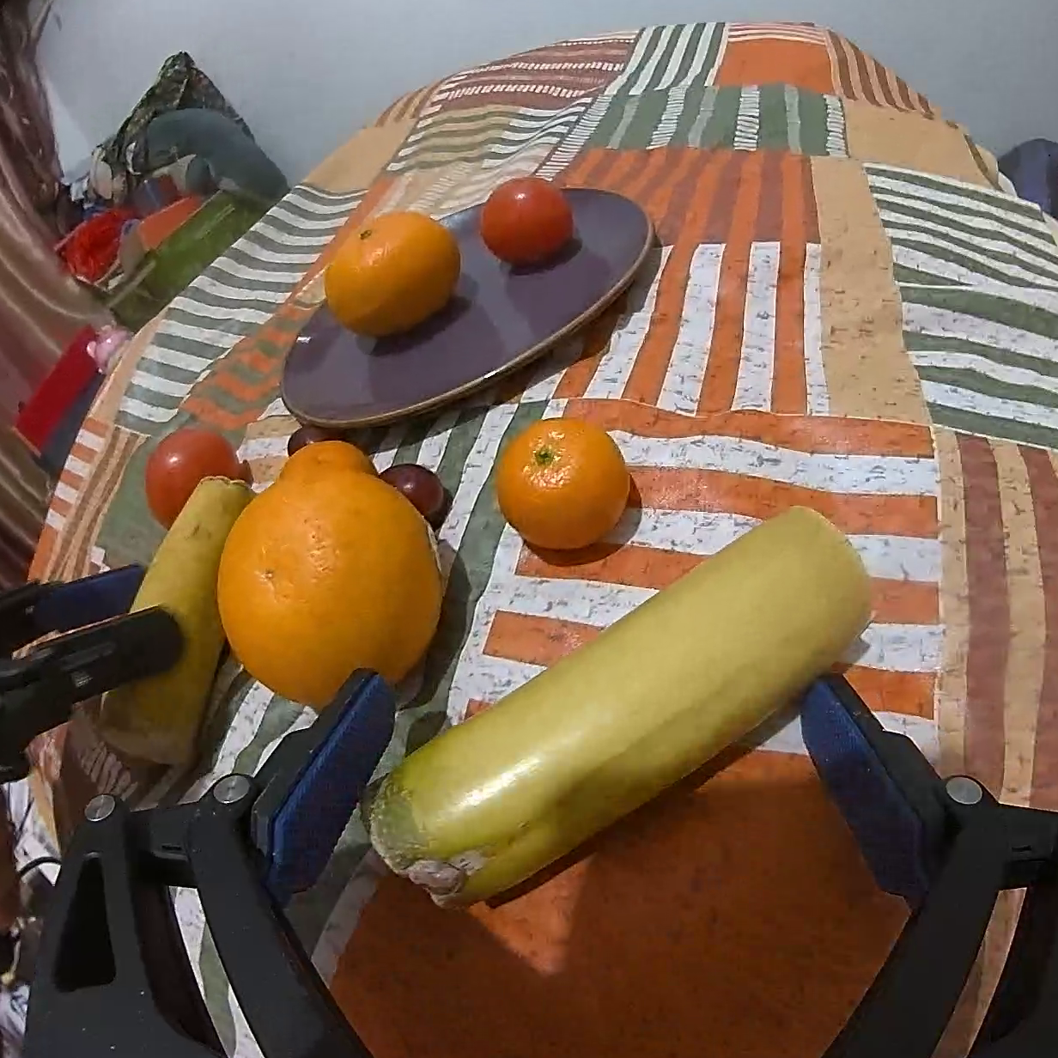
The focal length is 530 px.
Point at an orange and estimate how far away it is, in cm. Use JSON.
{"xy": [561, 475], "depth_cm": 12.7}
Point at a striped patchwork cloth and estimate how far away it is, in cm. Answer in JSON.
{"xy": [852, 327], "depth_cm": 17.4}
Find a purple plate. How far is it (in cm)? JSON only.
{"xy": [342, 378], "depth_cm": 22.3}
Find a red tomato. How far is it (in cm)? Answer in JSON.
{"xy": [527, 219], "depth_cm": 21.6}
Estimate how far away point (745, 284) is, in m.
0.192
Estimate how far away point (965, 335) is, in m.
0.160
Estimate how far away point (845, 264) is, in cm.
18.8
